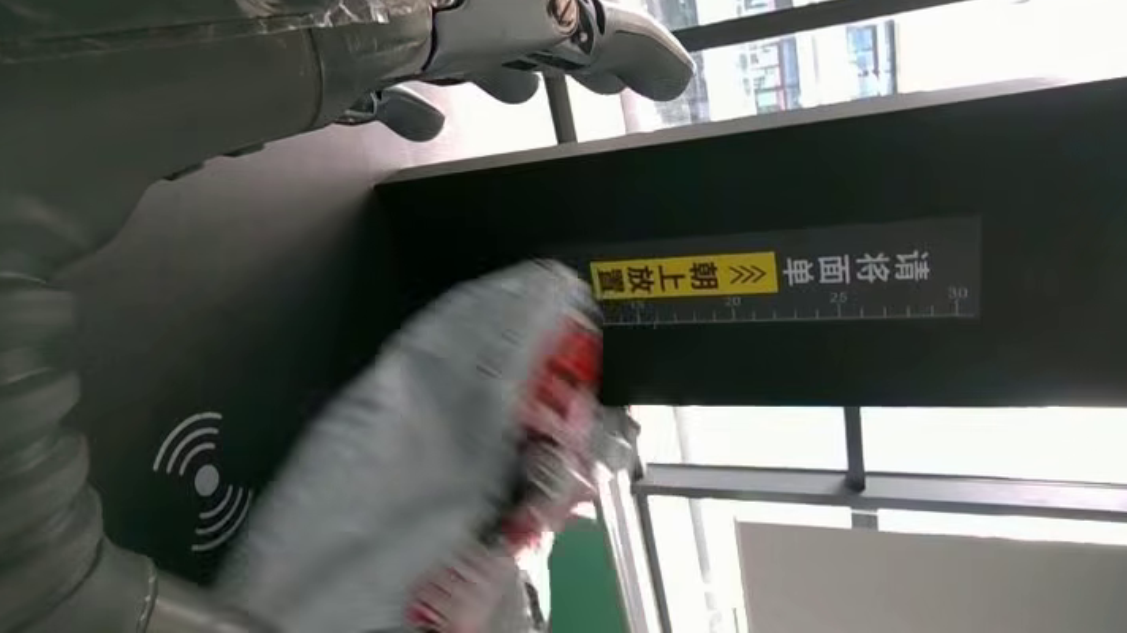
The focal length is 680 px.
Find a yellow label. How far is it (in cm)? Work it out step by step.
Position in the image: (725, 272)
Endpoints: (593, 281), (778, 272)
Apparent span = sqrt((778 - 593)**2 + (281 - 272)**2) = 185 px
Actual span ~ 9.1 cm
Depth = focal length * actual span / apparent span = 680 * 9.1 / 185 = 33.4 cm
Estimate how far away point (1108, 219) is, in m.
0.265
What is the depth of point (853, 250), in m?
0.304
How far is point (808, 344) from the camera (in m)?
0.326
